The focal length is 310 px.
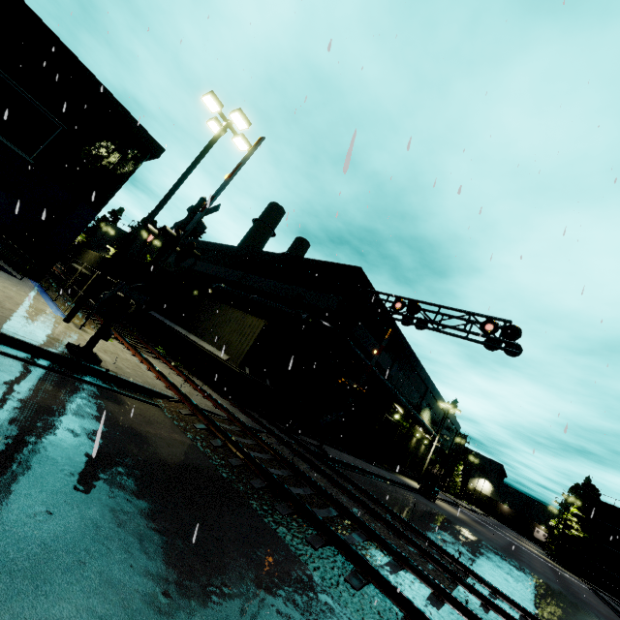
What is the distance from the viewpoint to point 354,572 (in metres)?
4.85

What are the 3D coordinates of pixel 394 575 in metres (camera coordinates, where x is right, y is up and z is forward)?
(1.59, -4.99, 5.81)

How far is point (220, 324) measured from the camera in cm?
1736

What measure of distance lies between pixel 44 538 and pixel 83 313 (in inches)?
631

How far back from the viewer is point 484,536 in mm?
25625

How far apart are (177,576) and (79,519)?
112 cm

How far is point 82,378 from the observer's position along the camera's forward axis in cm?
680

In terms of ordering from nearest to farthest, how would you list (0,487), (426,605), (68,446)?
(0,487) → (68,446) → (426,605)

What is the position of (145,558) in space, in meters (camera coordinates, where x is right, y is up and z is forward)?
(-1.63, -2.46, 3.07)

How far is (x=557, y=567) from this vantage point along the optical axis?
42.5 metres

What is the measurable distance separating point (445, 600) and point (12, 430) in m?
7.65

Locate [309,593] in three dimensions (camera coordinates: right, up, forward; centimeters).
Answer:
(-1, -372, 407)

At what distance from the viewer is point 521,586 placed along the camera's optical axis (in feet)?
43.4

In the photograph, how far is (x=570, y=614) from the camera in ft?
43.9

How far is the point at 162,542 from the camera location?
11.2 ft

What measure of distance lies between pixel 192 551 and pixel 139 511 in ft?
2.61

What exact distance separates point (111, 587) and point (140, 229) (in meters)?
11.2

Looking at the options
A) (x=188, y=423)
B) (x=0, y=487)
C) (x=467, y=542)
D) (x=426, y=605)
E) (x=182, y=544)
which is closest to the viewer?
(x=0, y=487)

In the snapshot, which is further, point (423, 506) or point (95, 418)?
point (423, 506)

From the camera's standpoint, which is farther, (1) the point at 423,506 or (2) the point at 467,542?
(1) the point at 423,506

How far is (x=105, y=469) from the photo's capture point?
413cm

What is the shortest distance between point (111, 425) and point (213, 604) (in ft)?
12.1
